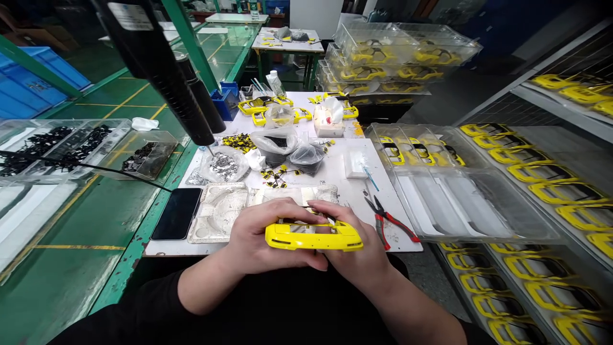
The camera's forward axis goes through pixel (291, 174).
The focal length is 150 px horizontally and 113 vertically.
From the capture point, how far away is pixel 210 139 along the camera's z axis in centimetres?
25.9

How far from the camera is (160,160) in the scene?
1.519 feet

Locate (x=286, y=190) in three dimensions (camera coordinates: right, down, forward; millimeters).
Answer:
(-13, 58, 404)

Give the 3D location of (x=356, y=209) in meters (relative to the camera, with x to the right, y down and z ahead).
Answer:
(0.168, 0.120, 0.389)

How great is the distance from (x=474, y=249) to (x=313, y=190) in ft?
4.26

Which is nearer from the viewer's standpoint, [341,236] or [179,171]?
[341,236]

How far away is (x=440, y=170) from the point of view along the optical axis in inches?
25.46

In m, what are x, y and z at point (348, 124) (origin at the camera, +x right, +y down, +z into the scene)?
(0.236, -0.272, 0.623)

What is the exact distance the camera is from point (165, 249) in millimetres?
329

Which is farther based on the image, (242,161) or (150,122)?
(150,122)

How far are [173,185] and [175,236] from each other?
0.18m

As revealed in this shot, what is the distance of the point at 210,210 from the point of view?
32.7 centimetres

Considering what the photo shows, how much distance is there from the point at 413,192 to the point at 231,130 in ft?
2.54

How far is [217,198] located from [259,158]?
0.590ft

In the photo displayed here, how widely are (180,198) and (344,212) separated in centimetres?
41.8

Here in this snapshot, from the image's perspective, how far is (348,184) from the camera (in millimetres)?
437

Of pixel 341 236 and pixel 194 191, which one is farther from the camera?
pixel 194 191

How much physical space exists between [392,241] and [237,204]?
0.38 metres

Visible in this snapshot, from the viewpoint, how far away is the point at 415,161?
25.13 inches

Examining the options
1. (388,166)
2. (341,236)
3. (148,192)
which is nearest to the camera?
(341,236)

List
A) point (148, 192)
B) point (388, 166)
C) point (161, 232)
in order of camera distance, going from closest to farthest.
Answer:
point (161, 232) → point (148, 192) → point (388, 166)

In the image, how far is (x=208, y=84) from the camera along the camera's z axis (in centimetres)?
61.3

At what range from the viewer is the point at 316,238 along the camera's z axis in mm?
131
